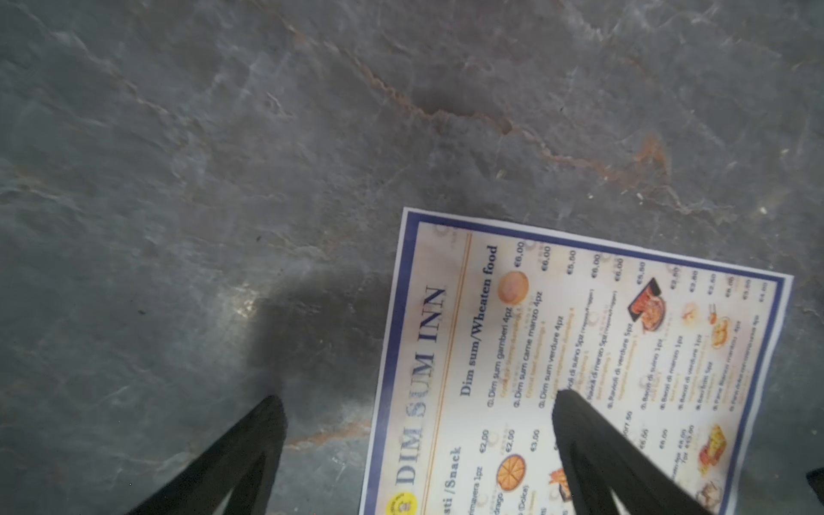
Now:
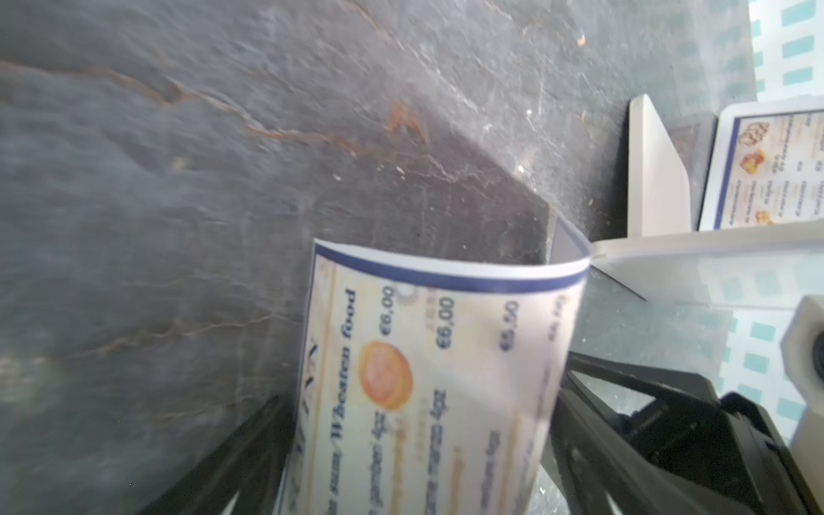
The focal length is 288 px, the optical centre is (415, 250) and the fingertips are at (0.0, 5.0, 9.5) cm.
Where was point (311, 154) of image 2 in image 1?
[576, 175]
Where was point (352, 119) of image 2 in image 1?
[611, 150]
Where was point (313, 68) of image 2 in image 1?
[592, 110]
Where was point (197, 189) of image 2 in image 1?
[505, 192]
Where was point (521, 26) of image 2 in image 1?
[792, 63]
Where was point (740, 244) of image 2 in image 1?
out of view
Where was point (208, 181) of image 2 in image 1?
[511, 188]
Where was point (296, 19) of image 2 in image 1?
[589, 75]
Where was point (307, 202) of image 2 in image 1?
[566, 212]
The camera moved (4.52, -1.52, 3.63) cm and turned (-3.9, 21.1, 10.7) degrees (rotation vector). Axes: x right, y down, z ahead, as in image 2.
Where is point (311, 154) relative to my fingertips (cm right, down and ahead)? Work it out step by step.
Match in image 1: (576, 175)
Lens distortion: small
With the camera's turn undone = (576, 175) rotated by (3.9, -21.1, -10.7) degrees = (442, 146)
Disparity in x = 442 − 311 = 131 px
Pixels from centre = 442 − 415 = 27 px
Depth = (focal length × move right − pixels from centre × move ahead) / disparity = (288 × 4.52 − 27 × 3.63) / 131 = (1301.76 − 98.01) / 131 = 1203.75 / 131 = 9.2 cm
Right of the camera ≈ -3.3 cm
Down from the camera ≈ -2.9 cm
Offset = (right, down, depth) − fingertips = (-3.3, -2.9, 9.2) − (0.0, 5.0, 9.5) = (-3.3, -7.9, -0.3) cm
Would the fingertips close on that exact spot? no
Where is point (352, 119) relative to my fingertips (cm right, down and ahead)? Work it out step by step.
Match in image 1: (611, 150)
Lens distortion: small
With the camera's turn undone = (611, 150) rotated by (3.9, -21.1, -10.7) degrees = (466, 122)
Disparity in x = 466 − 352 = 114 px
Pixels from centre = 466 − 415 = 51 px
Depth = (focal length × move right − pixels from centre × move ahead) / disparity = (288 × 4.52 − 51 × 3.63) / 114 = (1301.76 − 185.13) / 114 = 1116.63 / 114 = 9.8 cm
Right of the camera ≈ -2.2 cm
Down from the camera ≈ -4.2 cm
Offset = (right, down, depth) − fingertips = (-2.2, -4.2, 9.8) − (0.0, 5.0, 9.5) = (-2.2, -9.2, 0.3) cm
Would the fingertips close on that exact spot? no
